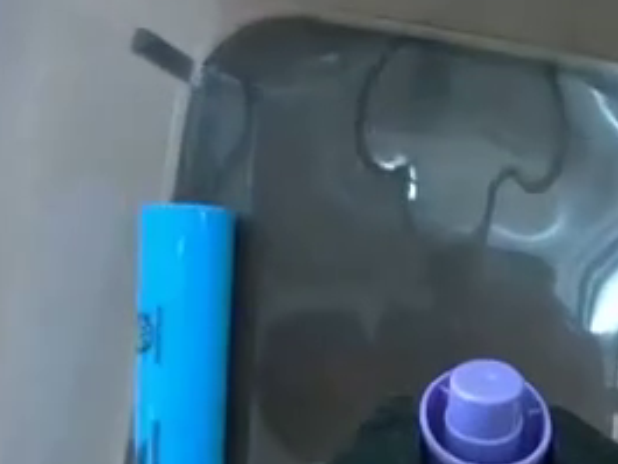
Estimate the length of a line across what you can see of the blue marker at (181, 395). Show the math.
Actual size ≈ 1.8 cm
Opposite edges: (135, 393), (228, 398)
Size in pixels = √((228 - 135)² + (398 - 393)²) = 93 px
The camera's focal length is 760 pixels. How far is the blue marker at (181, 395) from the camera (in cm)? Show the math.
Distance from the camera = focal length · actual size / size in pixels = 760 · 1.8 / 93 = 14.7 cm
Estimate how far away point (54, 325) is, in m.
0.167
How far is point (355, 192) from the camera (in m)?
0.162
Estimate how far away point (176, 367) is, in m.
0.148
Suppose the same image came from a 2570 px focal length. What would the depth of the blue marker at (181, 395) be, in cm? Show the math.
Distance from the camera = focal length · actual size / size in pixels = 2570 · 1.8 / 93 = 49.7 cm
